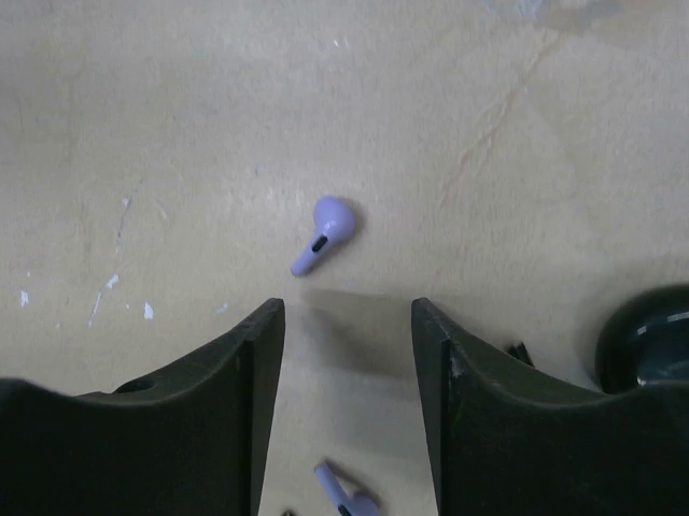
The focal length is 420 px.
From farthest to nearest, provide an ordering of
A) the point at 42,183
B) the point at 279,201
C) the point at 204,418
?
the point at 42,183 → the point at 279,201 → the point at 204,418

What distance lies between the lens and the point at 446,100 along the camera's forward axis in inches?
5.54

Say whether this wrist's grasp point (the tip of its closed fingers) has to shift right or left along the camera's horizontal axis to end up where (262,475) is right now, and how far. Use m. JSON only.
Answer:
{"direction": "left", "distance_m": 0.023}

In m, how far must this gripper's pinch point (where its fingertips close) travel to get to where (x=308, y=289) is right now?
0.021

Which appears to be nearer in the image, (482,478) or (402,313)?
(482,478)

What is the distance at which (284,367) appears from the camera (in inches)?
6.70

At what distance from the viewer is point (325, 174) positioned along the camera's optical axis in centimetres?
15.5

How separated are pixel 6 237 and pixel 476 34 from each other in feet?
0.732

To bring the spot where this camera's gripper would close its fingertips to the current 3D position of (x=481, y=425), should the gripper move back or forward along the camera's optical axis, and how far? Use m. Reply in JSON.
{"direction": "back", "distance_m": 0.079}

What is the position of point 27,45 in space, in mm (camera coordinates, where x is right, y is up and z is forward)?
(-140, 94, 181)

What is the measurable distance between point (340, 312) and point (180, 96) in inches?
4.17

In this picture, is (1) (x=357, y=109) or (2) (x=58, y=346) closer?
(1) (x=357, y=109)

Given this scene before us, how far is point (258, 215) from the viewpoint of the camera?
164 mm

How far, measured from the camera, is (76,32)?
0.570 ft

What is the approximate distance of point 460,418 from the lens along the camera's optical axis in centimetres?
8.4

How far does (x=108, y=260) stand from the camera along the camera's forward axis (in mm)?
186

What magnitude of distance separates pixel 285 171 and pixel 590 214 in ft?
0.347

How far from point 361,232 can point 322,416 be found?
0.248ft

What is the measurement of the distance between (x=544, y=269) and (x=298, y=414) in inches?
4.29

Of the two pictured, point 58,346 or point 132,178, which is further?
point 58,346

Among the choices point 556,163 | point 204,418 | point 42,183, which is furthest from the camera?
point 42,183

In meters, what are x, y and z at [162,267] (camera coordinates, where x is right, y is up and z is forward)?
(-0.080, -0.001, 0.179)

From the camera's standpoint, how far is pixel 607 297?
0.447 feet

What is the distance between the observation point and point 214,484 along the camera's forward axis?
0.242 feet

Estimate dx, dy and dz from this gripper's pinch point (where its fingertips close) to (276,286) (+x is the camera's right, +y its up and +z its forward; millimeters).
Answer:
(-28, 7, 17)

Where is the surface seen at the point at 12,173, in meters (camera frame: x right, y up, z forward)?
(-0.157, 0.042, 0.193)

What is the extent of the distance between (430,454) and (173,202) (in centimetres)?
13.5
